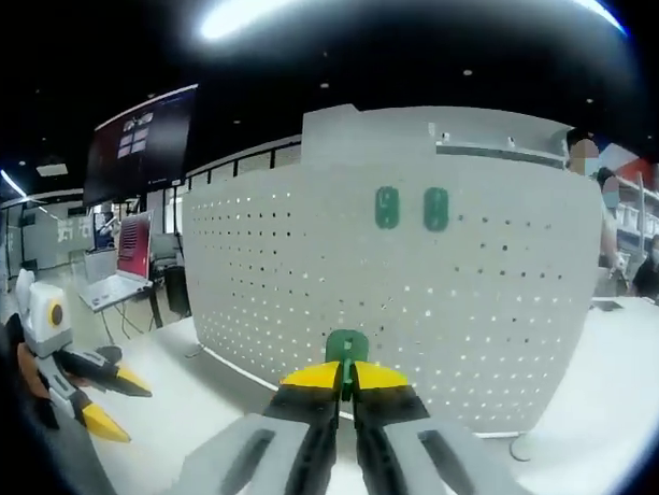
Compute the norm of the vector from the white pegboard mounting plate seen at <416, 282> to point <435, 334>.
It's about 6 cm.

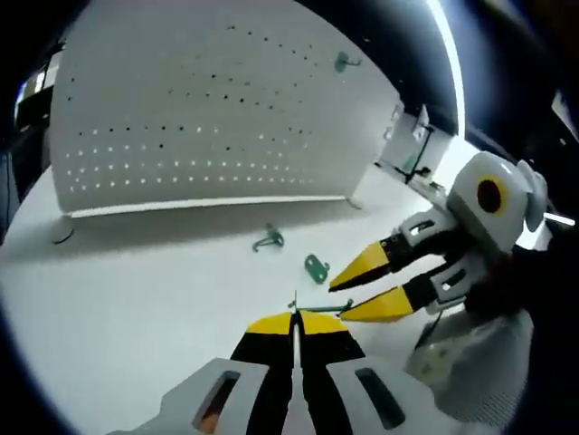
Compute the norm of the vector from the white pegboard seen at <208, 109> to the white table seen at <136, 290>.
It's about 24 cm.

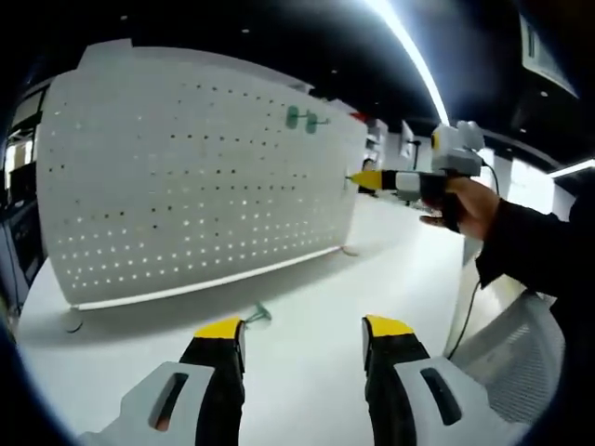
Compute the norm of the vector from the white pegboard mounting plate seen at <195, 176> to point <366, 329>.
It's about 28 cm.

